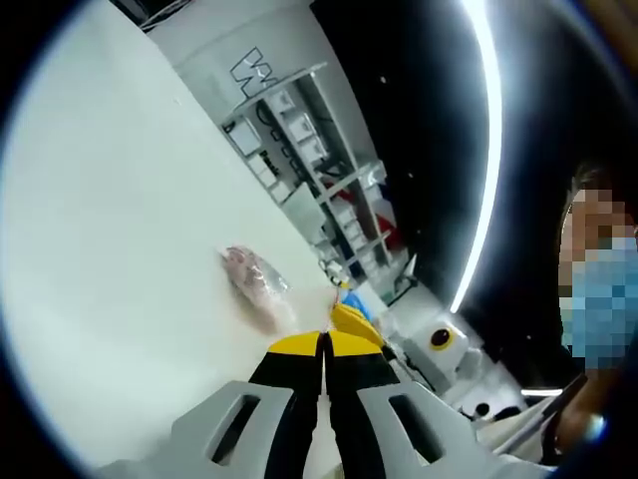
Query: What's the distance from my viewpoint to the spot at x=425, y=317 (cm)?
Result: 413.7 cm
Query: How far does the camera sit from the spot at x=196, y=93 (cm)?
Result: 167.3 cm
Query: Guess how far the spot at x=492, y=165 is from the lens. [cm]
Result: 117.1 cm
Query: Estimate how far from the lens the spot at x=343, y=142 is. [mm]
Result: 2481 mm
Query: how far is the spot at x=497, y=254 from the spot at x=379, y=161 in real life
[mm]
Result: 2298 mm
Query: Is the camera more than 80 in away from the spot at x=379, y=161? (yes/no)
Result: Yes
